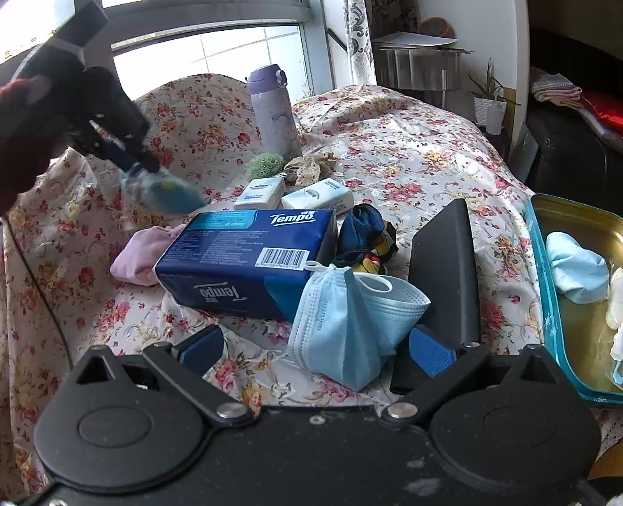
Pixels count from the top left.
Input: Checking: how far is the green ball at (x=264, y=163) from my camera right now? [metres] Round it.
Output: 0.40 m.
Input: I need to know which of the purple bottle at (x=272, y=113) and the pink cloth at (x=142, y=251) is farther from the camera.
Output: The purple bottle.
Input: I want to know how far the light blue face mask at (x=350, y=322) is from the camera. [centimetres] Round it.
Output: 17 cm.
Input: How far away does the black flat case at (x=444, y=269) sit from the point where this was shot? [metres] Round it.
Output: 0.20 m.
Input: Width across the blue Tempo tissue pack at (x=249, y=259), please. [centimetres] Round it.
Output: 10 cm.
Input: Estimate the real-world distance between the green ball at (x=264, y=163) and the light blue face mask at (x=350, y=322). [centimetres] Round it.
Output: 31 cm.
